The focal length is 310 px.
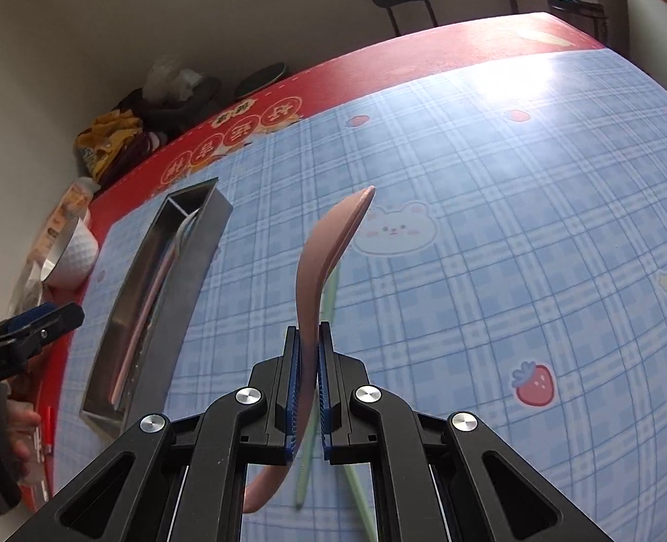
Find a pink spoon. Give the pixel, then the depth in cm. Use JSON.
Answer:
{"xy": [327, 251], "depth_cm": 10.7}

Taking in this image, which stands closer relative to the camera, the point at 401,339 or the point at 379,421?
the point at 379,421

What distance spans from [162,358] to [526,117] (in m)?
0.411

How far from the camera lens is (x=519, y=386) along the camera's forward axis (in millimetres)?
142

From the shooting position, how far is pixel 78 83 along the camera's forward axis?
0.730 m

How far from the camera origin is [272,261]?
261mm

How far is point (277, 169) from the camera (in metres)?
0.332

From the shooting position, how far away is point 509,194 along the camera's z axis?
20.4 centimetres

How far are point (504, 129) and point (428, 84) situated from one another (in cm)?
13.2

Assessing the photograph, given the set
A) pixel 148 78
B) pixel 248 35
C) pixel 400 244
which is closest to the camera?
pixel 400 244

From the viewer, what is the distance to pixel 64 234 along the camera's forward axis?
441 mm

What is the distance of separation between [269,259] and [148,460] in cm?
22.2

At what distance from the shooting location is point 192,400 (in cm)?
21.7

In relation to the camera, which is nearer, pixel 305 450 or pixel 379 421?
pixel 379 421

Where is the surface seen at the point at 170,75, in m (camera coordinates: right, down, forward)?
(-0.569, -0.705, 0.815)

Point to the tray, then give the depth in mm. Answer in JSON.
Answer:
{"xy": [194, 281], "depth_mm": 270}

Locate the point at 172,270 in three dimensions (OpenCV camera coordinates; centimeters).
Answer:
(-14.3, 0.0, 24.7)

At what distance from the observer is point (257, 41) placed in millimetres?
928

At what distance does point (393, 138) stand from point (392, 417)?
0.908 ft
